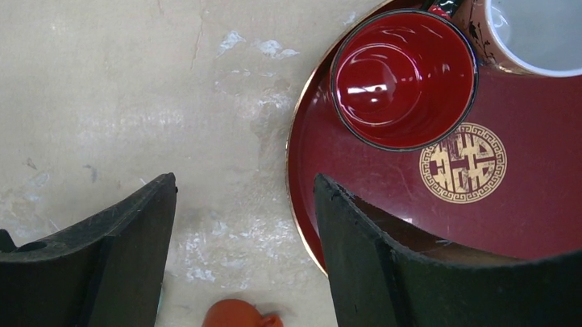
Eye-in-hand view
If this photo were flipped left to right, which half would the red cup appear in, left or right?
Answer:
Left
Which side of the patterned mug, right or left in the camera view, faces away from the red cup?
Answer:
Right
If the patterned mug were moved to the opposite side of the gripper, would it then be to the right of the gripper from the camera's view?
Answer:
No
